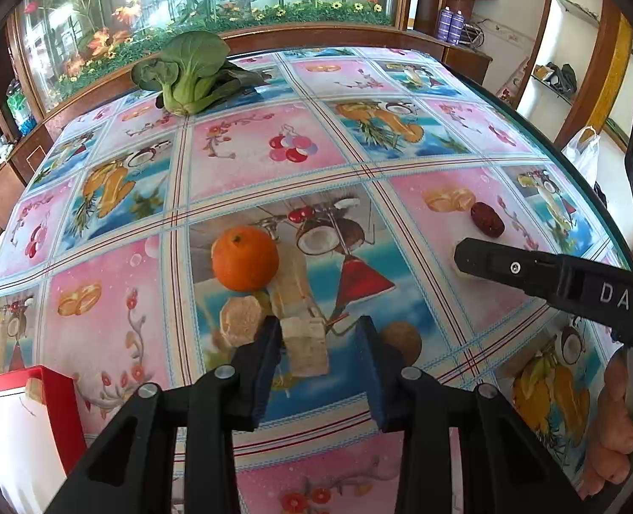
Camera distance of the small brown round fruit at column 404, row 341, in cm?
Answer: 12.1 cm from the camera.
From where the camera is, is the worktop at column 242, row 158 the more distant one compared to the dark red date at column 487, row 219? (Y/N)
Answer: Y.
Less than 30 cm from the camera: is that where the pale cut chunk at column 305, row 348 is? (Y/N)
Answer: Y.
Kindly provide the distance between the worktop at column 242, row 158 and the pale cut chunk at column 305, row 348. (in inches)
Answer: Just about 6.2 in.
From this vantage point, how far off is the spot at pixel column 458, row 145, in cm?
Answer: Maybe 22.6 cm.
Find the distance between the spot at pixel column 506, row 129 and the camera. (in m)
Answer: Approximately 0.274 m.
